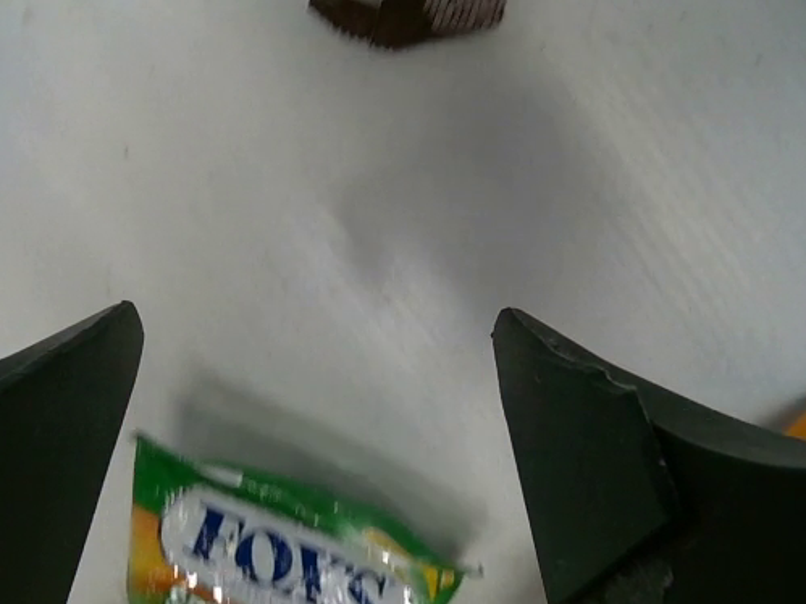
### Are the gripper fingertips closer than 6 cm to the green-yellow candy bag at (x=285, y=556)? (Y/N)
N

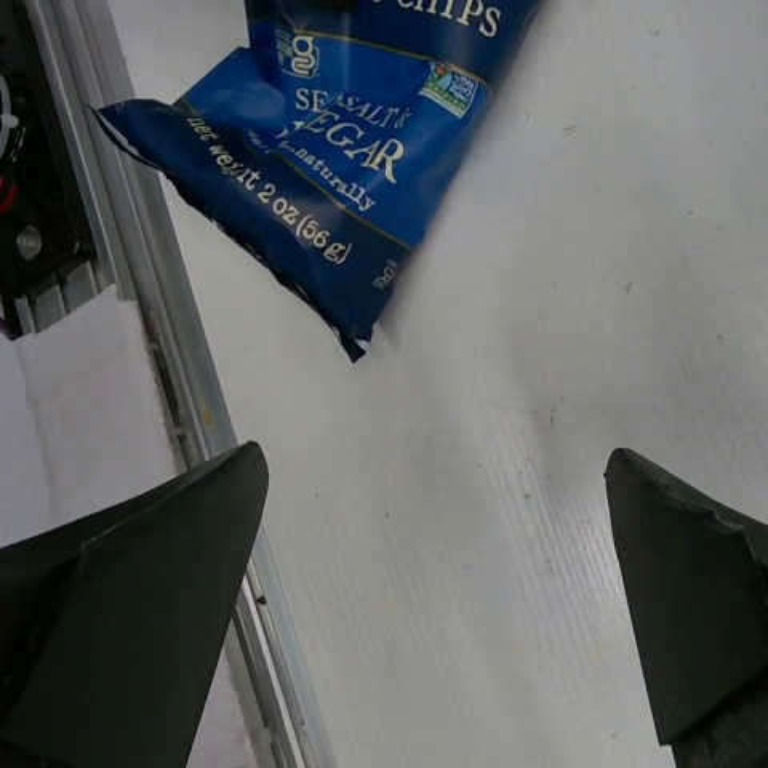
### Are the gripper fingertips closer than 6 cm to the blue bag at (x=349, y=144)? (Y/N)
N

